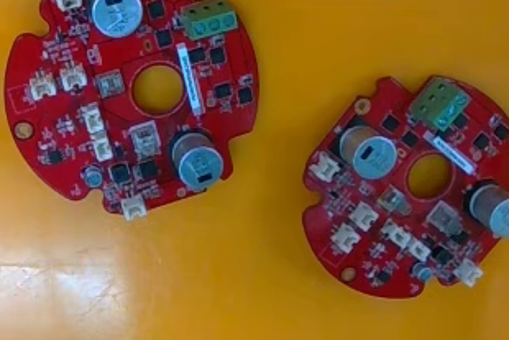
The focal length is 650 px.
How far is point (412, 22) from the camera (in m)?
0.233
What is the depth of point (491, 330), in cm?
29.1
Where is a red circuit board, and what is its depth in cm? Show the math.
Location: (58, 138)
Opposite edges: (13, 132), (250, 42)
Apparent size = sqrt((250 - 13)^2 + (132 - 42)^2) = 254 px
Real size ≈ 9.0 cm
Distance = focal length * real size / apparent size = 650 * 9.0 / 254 = 23.0 cm
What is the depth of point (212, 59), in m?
0.232
